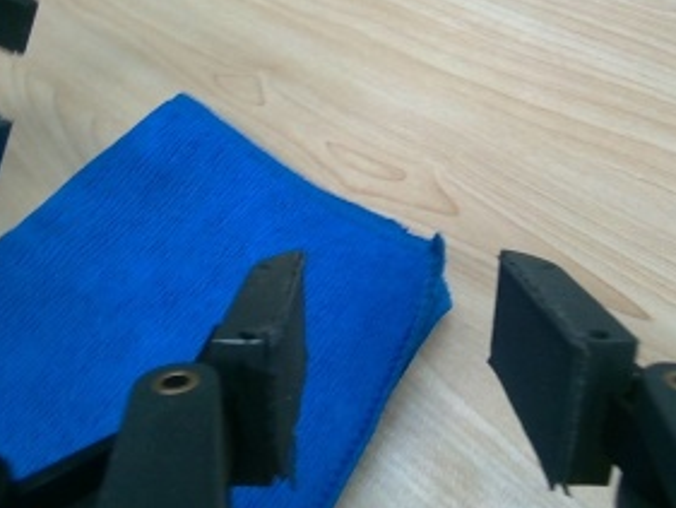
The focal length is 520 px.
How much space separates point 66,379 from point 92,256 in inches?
1.76

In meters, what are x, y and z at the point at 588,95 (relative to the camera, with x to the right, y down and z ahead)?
(0.106, -0.067, 0.218)

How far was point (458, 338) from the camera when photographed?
165 mm

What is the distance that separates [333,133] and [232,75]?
0.201 ft

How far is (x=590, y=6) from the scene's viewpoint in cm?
25.0

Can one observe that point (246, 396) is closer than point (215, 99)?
Yes

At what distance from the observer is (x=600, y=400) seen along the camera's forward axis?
0.222ft

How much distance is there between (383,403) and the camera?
15.1 centimetres

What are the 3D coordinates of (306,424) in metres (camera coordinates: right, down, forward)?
(-0.009, 0.050, 0.152)

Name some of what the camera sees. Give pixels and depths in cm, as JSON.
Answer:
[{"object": "cloth", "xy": [123, 321], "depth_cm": 17.5}]

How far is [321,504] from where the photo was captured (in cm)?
14.0

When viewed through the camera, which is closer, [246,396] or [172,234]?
[246,396]

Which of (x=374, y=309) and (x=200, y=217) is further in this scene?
(x=200, y=217)

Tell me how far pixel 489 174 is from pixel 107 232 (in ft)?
0.472

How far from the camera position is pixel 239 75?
0.241 metres

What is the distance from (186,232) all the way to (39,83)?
12.5 centimetres

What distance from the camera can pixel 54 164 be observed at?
0.720ft

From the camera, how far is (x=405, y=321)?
0.165m
